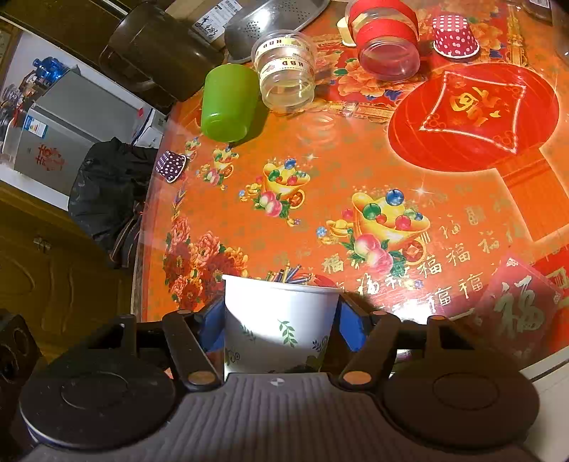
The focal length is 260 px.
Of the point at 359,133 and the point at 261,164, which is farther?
the point at 261,164

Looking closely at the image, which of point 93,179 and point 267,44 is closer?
point 267,44

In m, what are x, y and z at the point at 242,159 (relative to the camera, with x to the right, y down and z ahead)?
(-0.044, -0.089, 0.291)

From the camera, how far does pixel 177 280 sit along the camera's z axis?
0.289 metres

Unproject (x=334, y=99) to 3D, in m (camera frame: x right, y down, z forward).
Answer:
(0.054, -0.139, 0.236)

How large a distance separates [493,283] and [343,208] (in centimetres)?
11.8

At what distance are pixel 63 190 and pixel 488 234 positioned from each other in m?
1.886

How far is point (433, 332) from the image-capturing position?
0.075 meters

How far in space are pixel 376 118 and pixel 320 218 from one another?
10.1 centimetres

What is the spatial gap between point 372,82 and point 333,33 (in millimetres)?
152

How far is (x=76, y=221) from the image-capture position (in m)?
0.946

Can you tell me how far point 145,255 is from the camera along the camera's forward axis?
36.5cm

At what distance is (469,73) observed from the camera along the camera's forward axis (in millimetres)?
152

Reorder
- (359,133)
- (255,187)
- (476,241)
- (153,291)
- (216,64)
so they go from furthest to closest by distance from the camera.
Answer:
(216,64)
(153,291)
(255,187)
(359,133)
(476,241)

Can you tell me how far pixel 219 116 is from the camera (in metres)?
0.261

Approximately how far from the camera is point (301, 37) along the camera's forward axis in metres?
0.221

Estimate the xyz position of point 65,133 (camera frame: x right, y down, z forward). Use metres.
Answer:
(-1.118, -0.545, 0.954)

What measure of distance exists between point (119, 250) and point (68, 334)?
0.816 meters

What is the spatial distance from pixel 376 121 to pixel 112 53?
0.585 meters

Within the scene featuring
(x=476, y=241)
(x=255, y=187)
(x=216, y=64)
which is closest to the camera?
(x=476, y=241)

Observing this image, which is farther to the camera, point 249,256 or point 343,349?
point 249,256

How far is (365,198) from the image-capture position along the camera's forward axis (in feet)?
0.600

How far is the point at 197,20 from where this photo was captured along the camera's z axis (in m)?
0.459
